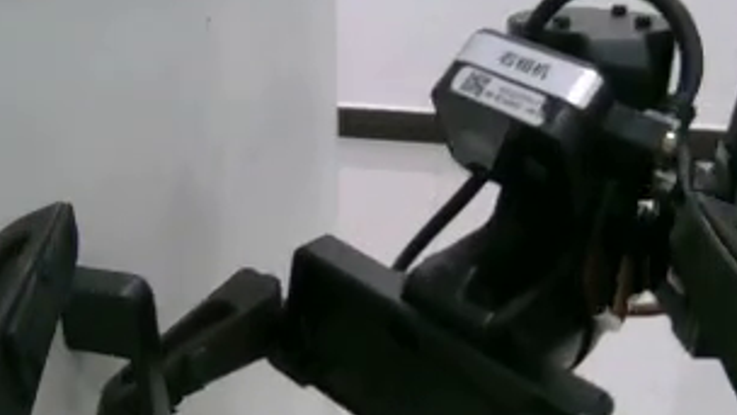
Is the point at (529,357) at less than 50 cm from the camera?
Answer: yes
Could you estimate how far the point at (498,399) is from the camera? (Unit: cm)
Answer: 21.7 cm
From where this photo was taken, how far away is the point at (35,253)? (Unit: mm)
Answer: 108 mm
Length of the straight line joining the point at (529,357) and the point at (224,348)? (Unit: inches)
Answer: 3.6 in
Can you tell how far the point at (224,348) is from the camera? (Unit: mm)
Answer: 240 mm
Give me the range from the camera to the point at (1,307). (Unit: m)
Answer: 0.097 m
